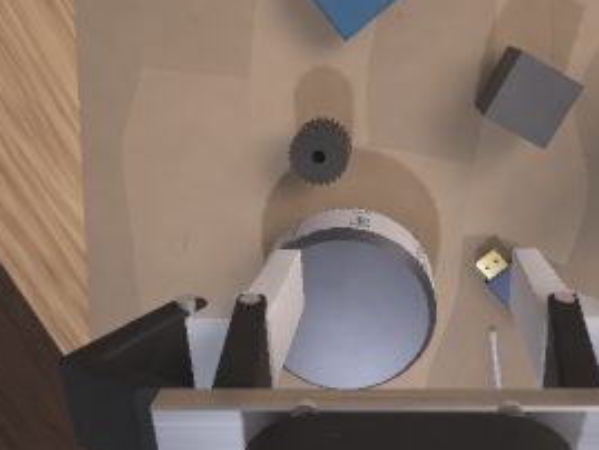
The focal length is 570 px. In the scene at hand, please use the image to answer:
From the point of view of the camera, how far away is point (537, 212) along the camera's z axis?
263 mm

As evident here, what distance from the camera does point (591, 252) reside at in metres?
0.266

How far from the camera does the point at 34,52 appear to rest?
0.901 ft

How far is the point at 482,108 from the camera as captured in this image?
0.760ft

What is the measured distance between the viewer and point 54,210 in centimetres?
30.3

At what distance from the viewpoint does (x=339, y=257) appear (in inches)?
9.84
